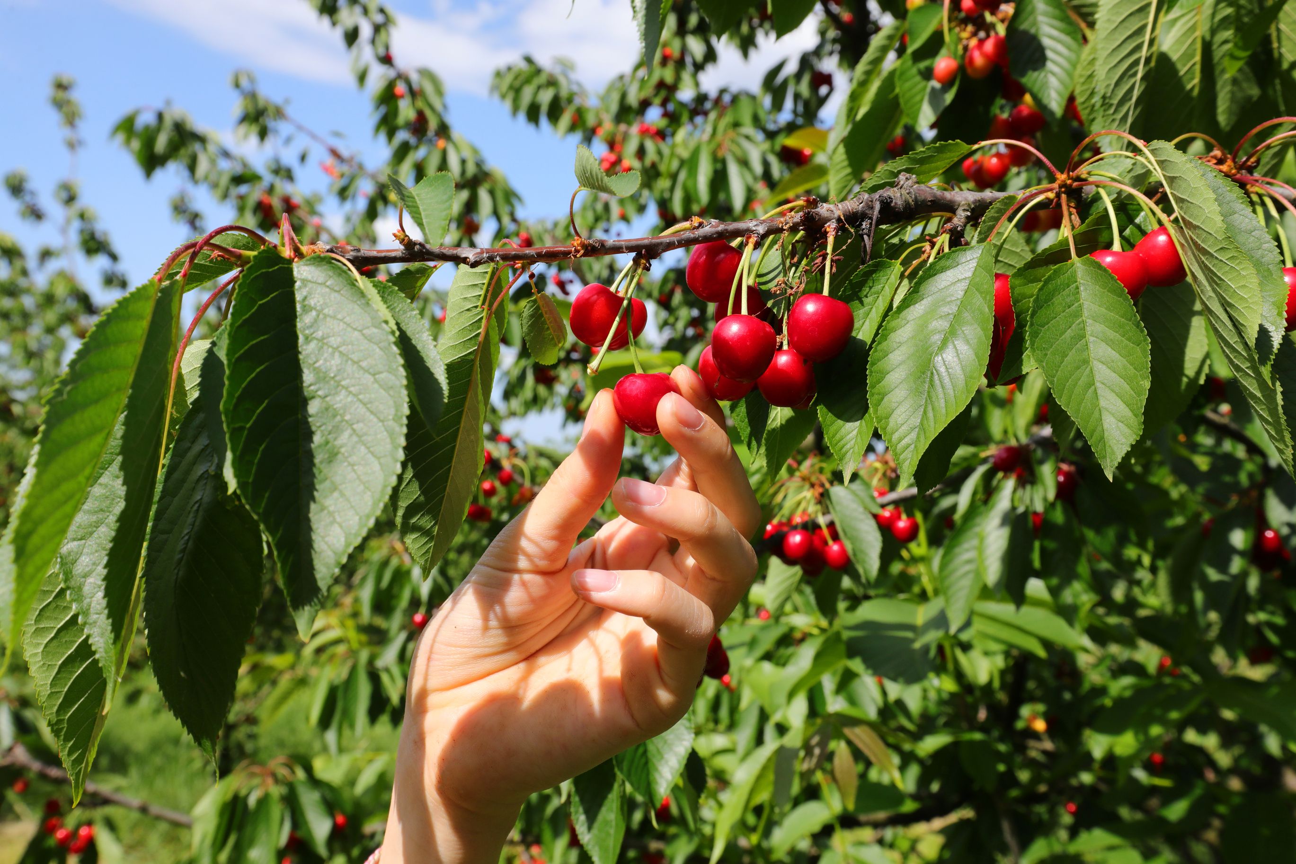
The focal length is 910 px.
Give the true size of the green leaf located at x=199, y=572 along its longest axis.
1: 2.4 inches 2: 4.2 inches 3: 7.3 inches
2
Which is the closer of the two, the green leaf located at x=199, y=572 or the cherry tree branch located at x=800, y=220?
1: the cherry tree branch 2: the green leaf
2
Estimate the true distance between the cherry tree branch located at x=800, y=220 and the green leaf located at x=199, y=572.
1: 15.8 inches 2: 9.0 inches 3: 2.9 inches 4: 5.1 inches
2
